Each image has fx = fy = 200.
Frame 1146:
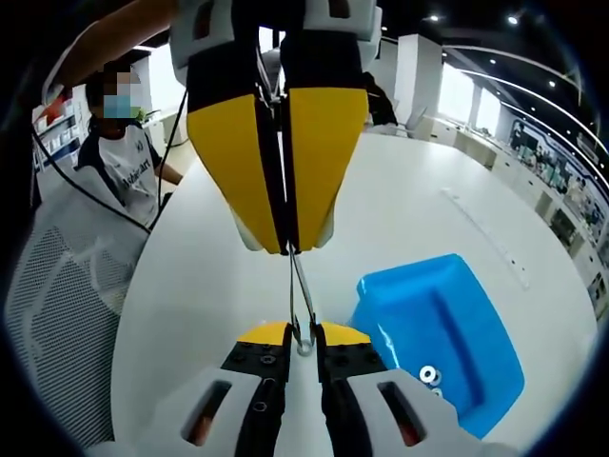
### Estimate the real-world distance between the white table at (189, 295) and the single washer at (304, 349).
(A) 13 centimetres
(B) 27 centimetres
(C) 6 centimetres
(A) 13 centimetres

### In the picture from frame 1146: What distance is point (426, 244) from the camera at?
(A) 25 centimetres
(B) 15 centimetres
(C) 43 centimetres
(A) 25 centimetres

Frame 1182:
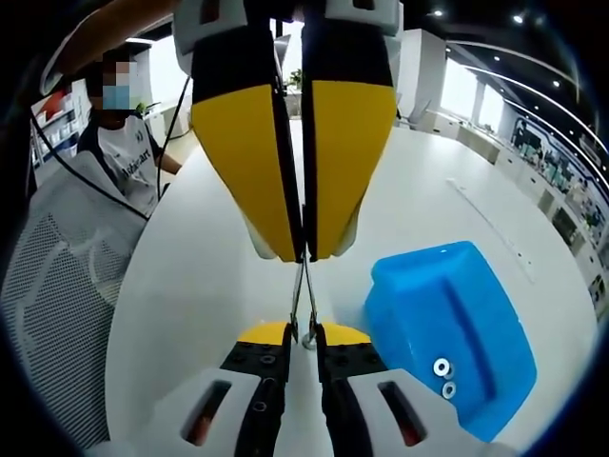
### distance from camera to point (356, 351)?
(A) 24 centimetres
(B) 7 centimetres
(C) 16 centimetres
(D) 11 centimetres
(B) 7 centimetres

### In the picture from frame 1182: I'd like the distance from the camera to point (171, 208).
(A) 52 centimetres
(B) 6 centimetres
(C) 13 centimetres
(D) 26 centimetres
(D) 26 centimetres

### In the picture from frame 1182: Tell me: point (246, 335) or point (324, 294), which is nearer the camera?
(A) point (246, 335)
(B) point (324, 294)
(A) point (246, 335)

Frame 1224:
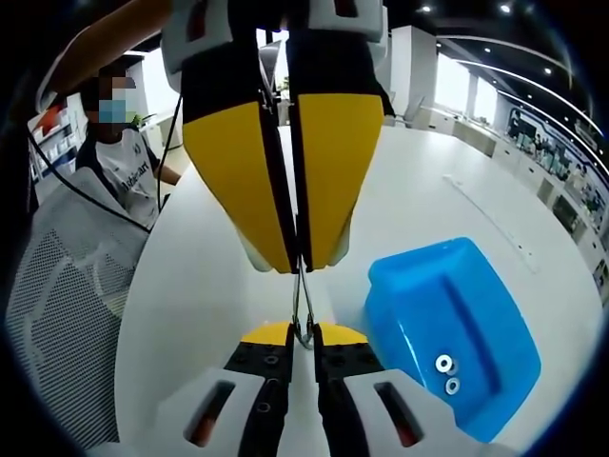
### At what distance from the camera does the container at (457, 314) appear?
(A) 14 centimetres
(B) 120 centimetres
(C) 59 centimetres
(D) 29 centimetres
(A) 14 centimetres

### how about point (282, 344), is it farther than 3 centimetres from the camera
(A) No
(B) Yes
(B) Yes

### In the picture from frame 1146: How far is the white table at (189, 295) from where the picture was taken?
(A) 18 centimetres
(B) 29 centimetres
(A) 18 centimetres

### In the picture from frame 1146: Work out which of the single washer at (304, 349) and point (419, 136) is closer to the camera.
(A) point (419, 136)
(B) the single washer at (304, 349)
(B) the single washer at (304, 349)

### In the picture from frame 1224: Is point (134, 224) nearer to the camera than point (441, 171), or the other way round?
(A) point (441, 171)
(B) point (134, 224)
(B) point (134, 224)

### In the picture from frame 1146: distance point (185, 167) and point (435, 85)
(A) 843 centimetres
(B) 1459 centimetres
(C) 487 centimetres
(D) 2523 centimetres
(C) 487 centimetres

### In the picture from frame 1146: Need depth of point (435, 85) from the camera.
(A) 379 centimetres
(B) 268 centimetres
(B) 268 centimetres

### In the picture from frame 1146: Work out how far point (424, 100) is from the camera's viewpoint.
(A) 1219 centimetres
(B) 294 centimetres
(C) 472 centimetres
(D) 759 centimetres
(B) 294 centimetres

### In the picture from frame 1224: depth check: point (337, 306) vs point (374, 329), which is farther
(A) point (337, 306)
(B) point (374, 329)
(A) point (337, 306)

